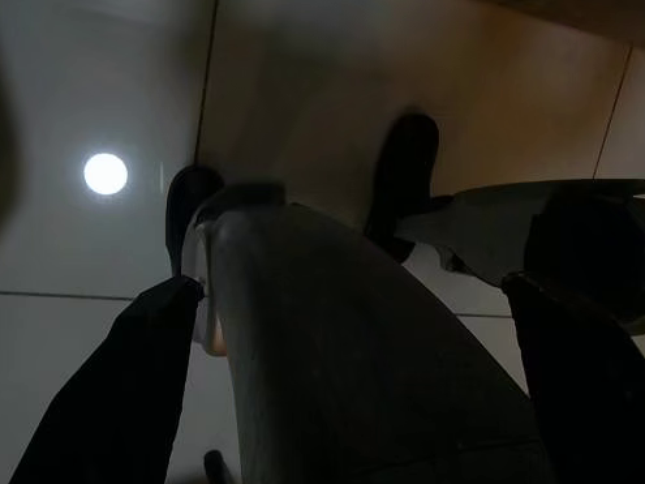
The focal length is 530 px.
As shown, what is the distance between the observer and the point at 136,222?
0.563 m

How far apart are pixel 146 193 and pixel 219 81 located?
0.140 meters

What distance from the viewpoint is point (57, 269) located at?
54.9 centimetres

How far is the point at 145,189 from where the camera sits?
556 millimetres

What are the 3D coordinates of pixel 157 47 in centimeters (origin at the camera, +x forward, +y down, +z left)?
(51.9, -19.3, 16.4)

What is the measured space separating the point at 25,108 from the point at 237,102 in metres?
0.203

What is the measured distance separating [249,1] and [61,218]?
0.958 ft

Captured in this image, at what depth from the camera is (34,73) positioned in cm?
48.8

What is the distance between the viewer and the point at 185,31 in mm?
522

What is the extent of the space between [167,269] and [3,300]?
0.165m

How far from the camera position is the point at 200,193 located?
0.546 meters

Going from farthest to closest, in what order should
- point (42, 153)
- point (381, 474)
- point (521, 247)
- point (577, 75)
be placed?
point (577, 75), point (42, 153), point (521, 247), point (381, 474)

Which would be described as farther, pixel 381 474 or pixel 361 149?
pixel 361 149

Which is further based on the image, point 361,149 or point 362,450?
point 361,149

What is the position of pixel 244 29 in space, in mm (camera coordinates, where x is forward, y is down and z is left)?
(539, -219, 81)

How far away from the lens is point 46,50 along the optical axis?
0.486m

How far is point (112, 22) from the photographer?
0.499 meters

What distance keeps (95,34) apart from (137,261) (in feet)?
0.766

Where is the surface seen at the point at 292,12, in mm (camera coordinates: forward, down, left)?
(551, -241, 32)

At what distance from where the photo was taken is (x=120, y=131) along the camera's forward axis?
20.88 inches

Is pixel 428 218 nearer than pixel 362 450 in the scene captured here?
No

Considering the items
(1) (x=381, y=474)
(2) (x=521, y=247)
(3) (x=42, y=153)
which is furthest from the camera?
(3) (x=42, y=153)

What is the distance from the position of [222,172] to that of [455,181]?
291 mm
